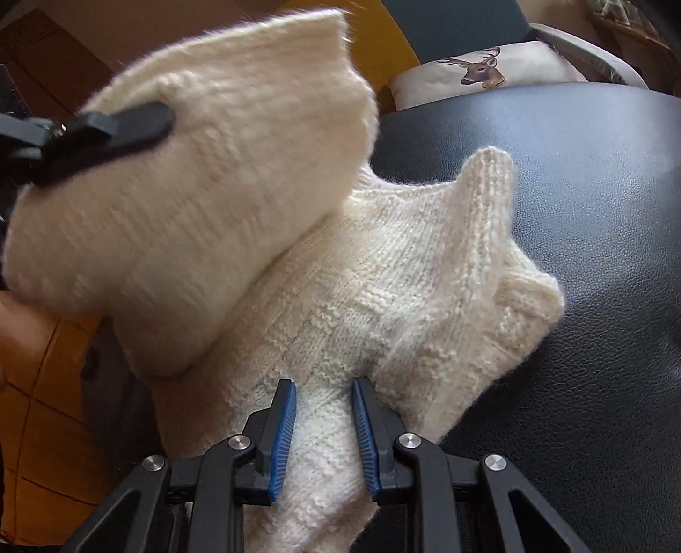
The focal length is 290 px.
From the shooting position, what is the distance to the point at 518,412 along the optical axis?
109 millimetres

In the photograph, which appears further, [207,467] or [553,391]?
[553,391]

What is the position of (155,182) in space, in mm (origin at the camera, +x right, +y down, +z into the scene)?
(-76, -42, 98)

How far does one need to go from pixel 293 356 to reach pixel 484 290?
0.090 meters

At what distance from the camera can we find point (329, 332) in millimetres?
133

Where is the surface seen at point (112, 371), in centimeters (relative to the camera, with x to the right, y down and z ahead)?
(-48.0, 18.7, 44.5)

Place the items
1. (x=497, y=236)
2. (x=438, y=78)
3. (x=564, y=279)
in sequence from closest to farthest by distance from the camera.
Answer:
1. (x=497, y=236)
2. (x=564, y=279)
3. (x=438, y=78)

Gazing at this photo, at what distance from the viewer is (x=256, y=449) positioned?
0.070 meters

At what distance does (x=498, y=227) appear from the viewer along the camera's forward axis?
0.365ft

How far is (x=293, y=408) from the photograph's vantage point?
0.344 feet

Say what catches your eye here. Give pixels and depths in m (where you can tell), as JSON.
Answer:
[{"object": "cream sweater", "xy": [405, 282], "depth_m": 0.139}, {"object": "black cushion", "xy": [610, 216]}]

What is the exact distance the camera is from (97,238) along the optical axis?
8.8 cm

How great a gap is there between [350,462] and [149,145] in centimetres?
14.6

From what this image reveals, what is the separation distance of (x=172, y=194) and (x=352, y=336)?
0.333 feet

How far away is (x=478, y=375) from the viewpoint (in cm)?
10.2

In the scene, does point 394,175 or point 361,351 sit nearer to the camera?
point 361,351

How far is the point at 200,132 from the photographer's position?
101 mm
